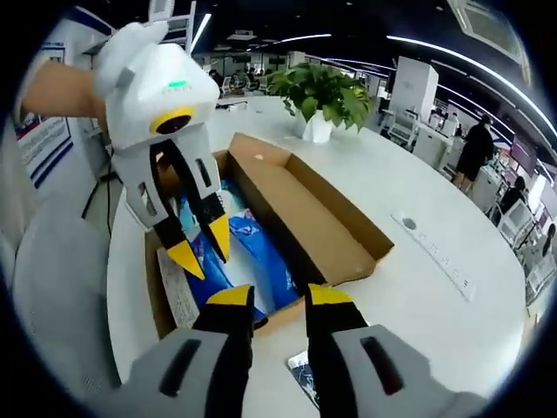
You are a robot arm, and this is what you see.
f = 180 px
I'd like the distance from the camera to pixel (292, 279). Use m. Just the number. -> 0.184
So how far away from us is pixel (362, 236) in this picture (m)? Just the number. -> 0.276
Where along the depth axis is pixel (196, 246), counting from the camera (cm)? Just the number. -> 18.4
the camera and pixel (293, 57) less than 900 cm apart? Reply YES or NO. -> YES.
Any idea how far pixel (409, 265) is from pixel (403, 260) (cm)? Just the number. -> 1.6
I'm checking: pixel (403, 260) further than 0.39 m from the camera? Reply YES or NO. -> NO.
